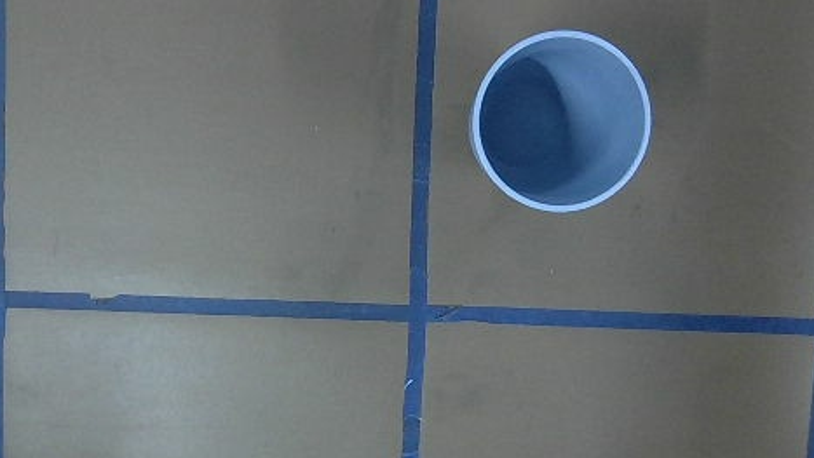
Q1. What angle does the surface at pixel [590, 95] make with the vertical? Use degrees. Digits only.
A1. 6

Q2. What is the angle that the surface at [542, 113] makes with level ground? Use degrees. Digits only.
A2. 8

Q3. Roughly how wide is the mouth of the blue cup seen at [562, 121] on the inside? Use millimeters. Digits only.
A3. 73

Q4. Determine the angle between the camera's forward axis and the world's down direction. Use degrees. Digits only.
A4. 6

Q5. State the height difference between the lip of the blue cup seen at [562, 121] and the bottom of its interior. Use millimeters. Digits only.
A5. 101

